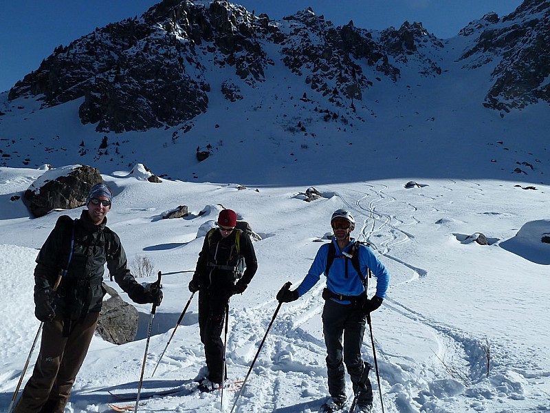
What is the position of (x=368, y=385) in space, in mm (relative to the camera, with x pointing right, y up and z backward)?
(950, -1826, -3541)

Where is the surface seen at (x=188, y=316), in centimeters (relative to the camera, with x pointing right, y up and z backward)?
(-161, -203, -642)

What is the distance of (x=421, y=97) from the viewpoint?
62.4m

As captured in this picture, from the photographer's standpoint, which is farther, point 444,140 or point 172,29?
point 172,29

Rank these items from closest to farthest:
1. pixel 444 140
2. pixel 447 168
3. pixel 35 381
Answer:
pixel 35 381, pixel 447 168, pixel 444 140

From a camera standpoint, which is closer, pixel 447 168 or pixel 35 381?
pixel 35 381

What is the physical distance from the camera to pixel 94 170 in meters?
20.0

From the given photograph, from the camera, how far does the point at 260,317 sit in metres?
6.36

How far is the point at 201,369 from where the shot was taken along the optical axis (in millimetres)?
4059

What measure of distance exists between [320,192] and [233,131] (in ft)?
78.4

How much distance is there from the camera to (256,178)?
112ft

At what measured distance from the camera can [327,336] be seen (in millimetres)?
3588

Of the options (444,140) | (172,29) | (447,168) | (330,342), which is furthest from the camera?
(172,29)

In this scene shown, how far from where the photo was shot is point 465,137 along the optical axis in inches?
1844

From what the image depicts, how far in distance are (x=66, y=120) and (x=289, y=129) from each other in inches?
1345

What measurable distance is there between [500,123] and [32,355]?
6189 centimetres

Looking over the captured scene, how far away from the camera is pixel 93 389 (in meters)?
3.72

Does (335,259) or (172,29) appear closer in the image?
(335,259)

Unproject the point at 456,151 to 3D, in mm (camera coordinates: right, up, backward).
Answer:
(22254, 6773, -42500)

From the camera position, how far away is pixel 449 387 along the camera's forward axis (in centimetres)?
392

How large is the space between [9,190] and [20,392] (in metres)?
21.0

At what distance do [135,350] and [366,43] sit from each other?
83.0 m

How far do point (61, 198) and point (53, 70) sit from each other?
55043 mm
